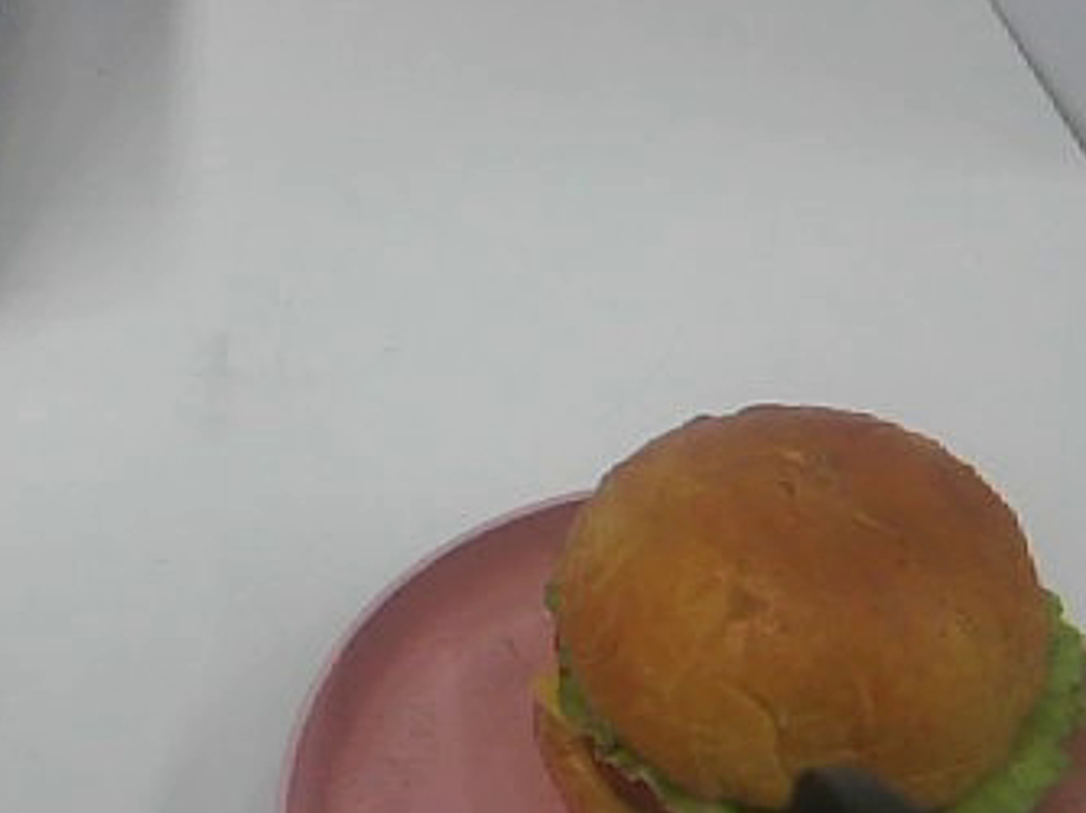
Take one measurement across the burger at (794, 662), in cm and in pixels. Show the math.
Real size ≈ 11.6 cm
Endpoints: (556, 782), (1027, 547)
Size in the image = √((1027 - 556)² + (782 - 547)²) = 526 px
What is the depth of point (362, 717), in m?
0.412
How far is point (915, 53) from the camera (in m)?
0.604
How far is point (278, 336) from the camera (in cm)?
52.4
